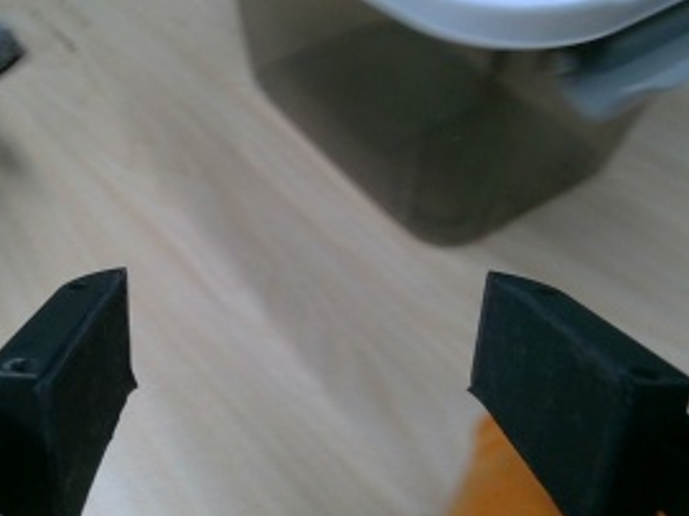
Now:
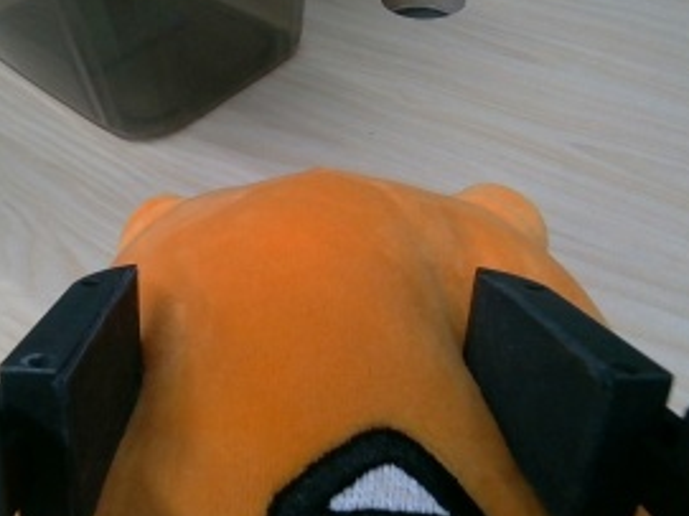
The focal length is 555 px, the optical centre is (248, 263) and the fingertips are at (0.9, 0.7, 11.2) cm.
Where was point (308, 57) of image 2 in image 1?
[614, 178]
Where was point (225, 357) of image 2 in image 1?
out of view
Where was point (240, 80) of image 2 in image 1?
[539, 194]
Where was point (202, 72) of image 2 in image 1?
[503, 179]
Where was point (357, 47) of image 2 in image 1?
[671, 175]
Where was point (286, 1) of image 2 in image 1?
[618, 126]
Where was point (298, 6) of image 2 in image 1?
[625, 129]
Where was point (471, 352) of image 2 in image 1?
out of view
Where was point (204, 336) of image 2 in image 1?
out of view
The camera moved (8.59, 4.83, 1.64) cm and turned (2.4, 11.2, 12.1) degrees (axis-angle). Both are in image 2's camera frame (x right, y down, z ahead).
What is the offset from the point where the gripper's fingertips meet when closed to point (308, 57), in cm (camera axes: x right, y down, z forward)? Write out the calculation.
Match in image 1: (614, 178)
Lens distortion: small
With the camera's turn undone = (614, 178) rotated by (-2.4, -11.2, -12.1) degrees = (453, 152)
Parallax in x = 453 − 308 = 145 px
Pixels from centre = 453 − 248 = 205 px
Depth = (focal length × move right − pixels from centre × move ahead) ÷ parallax = (555 × 8.59 − 205 × 1.64) ÷ 145 = (4767.45 − 336.2) ÷ 145 = 4431.25 ÷ 145 = 30.6 cm
Right of the camera = (x − centre x) × depth ÷ focal length = (308 − 248) × 30.6 ÷ 555 = 3.3 cm
Down from the camera = (y − centre y) × depth ÷ focal length = (57 − 263) × 30.6 ÷ 555 = -11.4 cm
From the fingertips = (right, down, depth) − fingertips = (3.3, -11.4, 30.6) − (0.9, 0.7, 11.2) = (2.4, -12.1, 19.4) cm
Would closing now pinch that exact spot? no
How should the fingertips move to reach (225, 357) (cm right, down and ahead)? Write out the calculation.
Match in image 1: out of view, so can't triangulate
Estimated depth ≈ 9.6 cm
Right of the camera = (x − centre x) × depth ÷ focal length = (225 − 248) × 9.6 ÷ 555 = -0.4 cm
Down from the camera = (y − centre y) × depth ÷ focal length = (357 − 263) × 9.6 ÷ 555 = 1.6 cm
From the fingertips = (right, down, depth) − fingertips = (-0.4, 1.6, 9.6) − (0.9, 0.7, 11.2) = (-1.3, 0.9, -1.6) cm
Would closing now pinch that exact spot? yes
